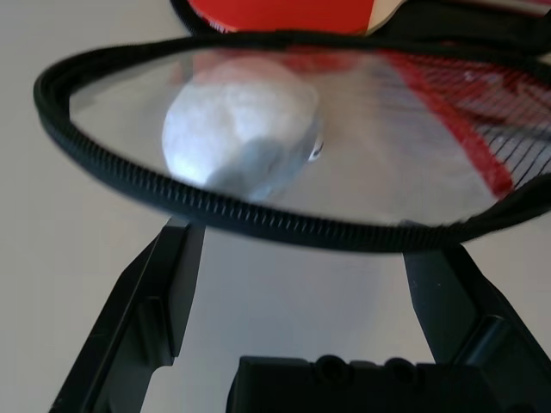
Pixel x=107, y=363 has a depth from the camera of 63mm.
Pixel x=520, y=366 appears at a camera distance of 72mm.
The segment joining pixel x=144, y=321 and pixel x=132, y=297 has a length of 6mm.
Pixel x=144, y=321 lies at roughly 79mm from the camera.
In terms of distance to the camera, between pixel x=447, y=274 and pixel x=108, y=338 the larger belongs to pixel x=447, y=274.
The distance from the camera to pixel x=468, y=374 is 61mm.
